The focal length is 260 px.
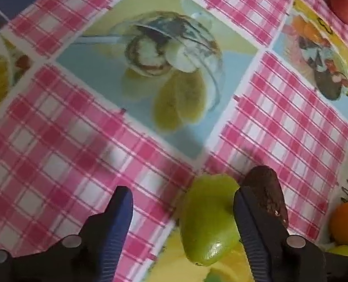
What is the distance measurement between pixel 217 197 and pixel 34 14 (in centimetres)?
17.4

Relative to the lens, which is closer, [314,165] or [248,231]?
[248,231]

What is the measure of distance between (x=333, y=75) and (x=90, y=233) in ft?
0.861

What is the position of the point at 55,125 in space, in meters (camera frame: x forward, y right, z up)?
(0.143, -0.071, 0.008)

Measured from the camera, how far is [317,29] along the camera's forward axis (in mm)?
239

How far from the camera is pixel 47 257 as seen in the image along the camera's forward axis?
2.53 inches

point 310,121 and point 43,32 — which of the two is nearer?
point 43,32

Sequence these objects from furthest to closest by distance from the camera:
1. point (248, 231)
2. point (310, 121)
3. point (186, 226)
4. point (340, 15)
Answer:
1. point (340, 15)
2. point (310, 121)
3. point (186, 226)
4. point (248, 231)

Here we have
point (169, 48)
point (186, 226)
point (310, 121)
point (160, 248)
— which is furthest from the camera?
point (310, 121)

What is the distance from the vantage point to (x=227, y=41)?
19.4cm

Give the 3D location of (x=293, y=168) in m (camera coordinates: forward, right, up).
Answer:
(0.189, 0.094, -0.023)

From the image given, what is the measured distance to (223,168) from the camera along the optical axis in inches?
6.71

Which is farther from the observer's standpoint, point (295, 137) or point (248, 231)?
point (295, 137)

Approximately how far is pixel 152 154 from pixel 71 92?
0.208 feet

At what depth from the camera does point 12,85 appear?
13.8cm

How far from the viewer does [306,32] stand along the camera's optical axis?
22.8 cm

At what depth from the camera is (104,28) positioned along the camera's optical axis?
16.6cm

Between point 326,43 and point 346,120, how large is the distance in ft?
0.296

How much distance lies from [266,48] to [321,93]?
70 millimetres

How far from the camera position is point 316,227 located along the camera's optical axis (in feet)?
0.609

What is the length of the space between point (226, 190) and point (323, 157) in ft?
0.420

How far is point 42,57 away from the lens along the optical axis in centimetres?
14.8

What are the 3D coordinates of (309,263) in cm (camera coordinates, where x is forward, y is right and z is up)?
(6.5, 4.1, -3.8)
